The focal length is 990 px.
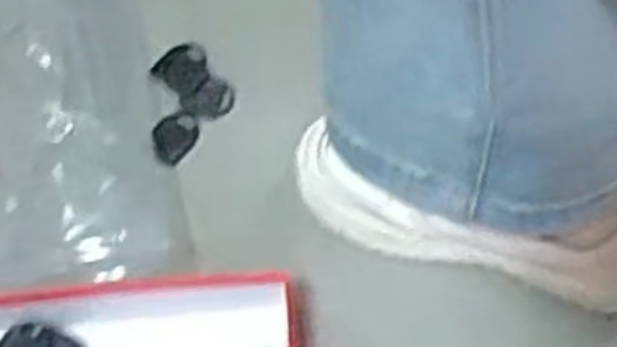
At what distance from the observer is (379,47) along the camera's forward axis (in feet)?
1.597

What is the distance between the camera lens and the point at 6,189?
2.220ft

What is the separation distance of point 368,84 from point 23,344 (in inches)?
11.54

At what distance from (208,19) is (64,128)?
0.579 ft

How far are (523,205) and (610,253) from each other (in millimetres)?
69

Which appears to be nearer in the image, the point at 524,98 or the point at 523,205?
the point at 524,98

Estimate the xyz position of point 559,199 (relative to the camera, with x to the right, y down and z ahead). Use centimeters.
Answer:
(13.2, 1.4, 51.6)

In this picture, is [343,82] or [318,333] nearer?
[343,82]

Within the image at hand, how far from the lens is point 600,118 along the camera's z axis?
47.7 centimetres

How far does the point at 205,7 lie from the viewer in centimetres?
78.6

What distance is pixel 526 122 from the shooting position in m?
0.478

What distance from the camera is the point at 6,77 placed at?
0.708 metres

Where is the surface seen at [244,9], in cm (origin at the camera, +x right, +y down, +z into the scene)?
(-5.1, -13.1, 79.1)

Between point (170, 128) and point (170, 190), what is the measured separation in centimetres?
5.7

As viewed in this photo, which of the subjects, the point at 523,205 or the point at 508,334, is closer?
the point at 523,205

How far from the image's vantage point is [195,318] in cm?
65.3

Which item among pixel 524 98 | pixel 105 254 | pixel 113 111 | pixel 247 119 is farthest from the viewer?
pixel 247 119

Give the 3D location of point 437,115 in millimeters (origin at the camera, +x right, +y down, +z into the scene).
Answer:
(66, -30, 500)

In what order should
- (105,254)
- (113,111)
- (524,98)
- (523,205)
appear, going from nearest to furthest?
(524,98), (523,205), (105,254), (113,111)

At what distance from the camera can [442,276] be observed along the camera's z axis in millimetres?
644

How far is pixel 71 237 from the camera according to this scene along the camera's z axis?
625 millimetres

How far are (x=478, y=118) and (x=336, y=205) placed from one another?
6.82 inches

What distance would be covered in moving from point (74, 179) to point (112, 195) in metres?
0.026
